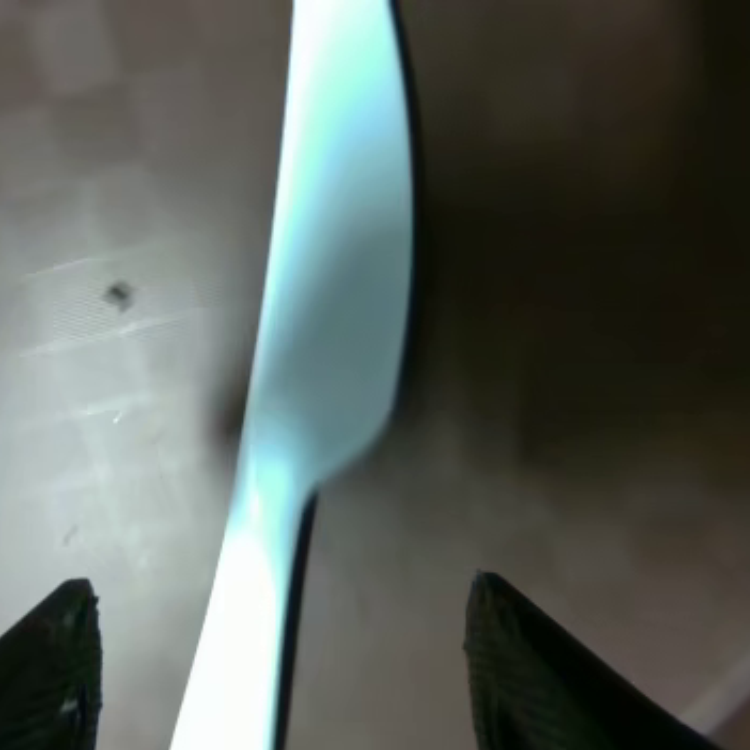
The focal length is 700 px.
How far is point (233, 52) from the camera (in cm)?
10.1
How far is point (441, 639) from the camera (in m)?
0.079
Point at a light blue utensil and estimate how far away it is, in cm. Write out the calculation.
Pixel: (338, 285)
Endpoints: (253, 380), (392, 403)
Size in pixels = √((392 − 253)² + (403 − 380)²) = 141 px
Physical size ≈ 2.3 cm
Depth = focal length × physical size ÷ size in pixels = 700 × 2.3 ÷ 141 = 11.4 cm
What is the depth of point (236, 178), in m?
0.107
